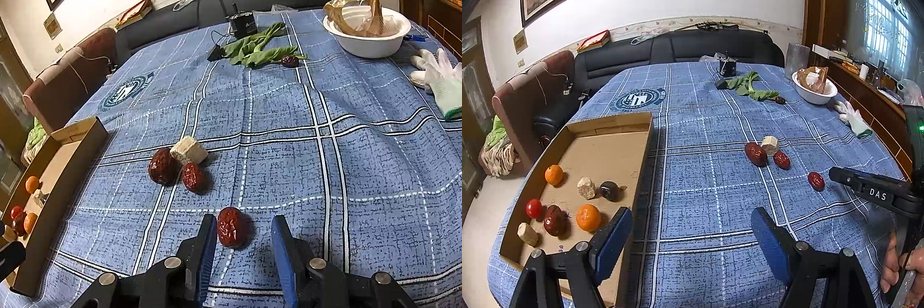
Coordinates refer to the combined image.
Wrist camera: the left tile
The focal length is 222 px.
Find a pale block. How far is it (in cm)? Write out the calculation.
Pixel: (189, 150)
Endpoints: (178, 141), (200, 163)
Span in pixels = √((200 − 178)² + (163 − 141)²) = 31 px
Actual span ≈ 3.1 cm
Distance from the camera = focal length × actual span ÷ span in pixels = 222 × 3.1 ÷ 31 = 22.2 cm
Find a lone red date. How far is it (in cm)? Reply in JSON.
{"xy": [232, 232], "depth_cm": 14.9}
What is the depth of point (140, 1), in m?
1.289
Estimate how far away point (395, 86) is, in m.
0.215
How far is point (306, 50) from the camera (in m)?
0.336
